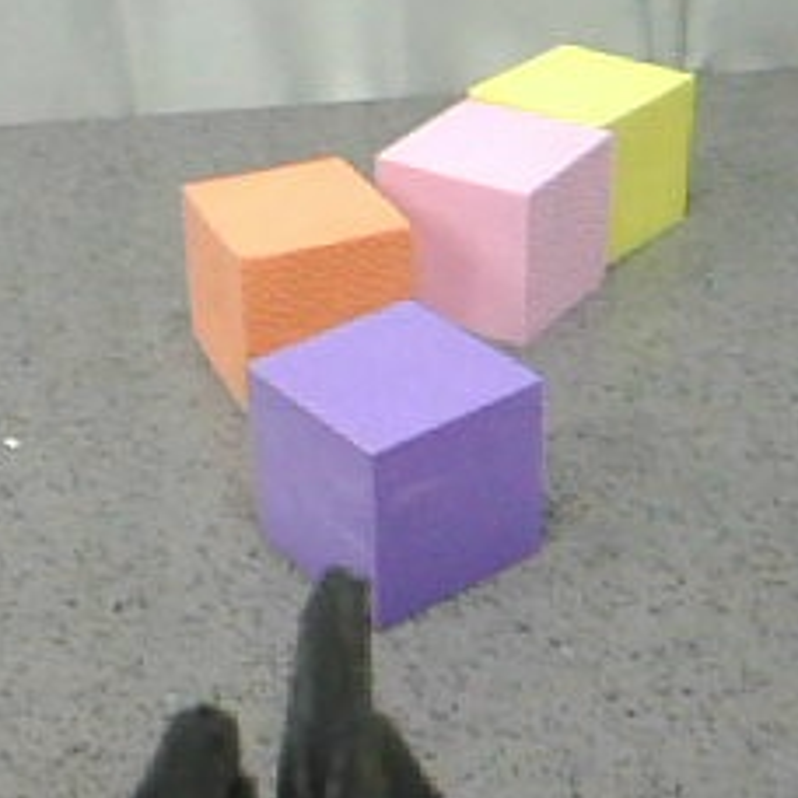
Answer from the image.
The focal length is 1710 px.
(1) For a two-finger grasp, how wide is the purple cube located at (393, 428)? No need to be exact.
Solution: 91 mm
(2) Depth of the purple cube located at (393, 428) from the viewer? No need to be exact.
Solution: 447 mm
